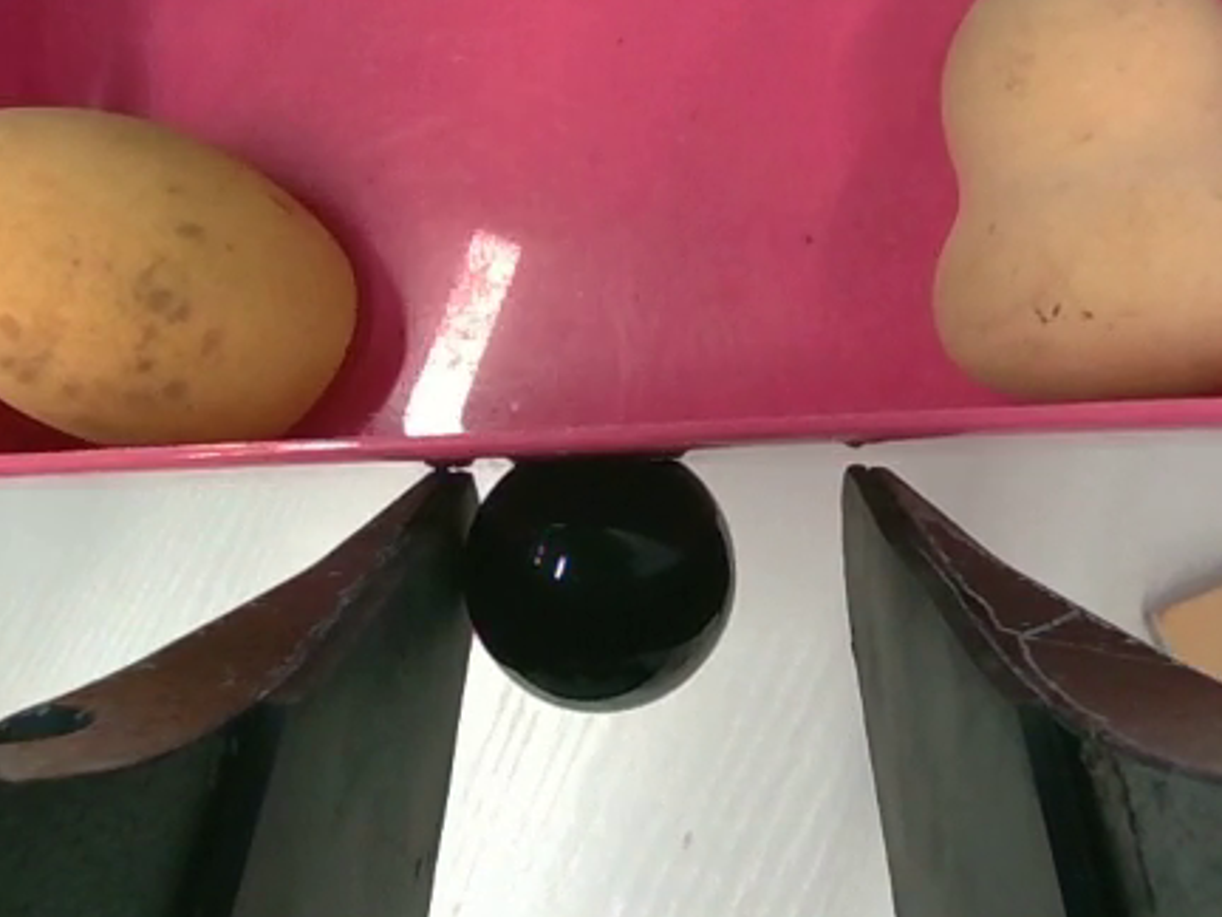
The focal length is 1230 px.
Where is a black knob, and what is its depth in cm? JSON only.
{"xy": [598, 581], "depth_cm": 12.1}
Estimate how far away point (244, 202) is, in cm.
14.6
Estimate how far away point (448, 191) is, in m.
0.161
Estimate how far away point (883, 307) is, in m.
0.150
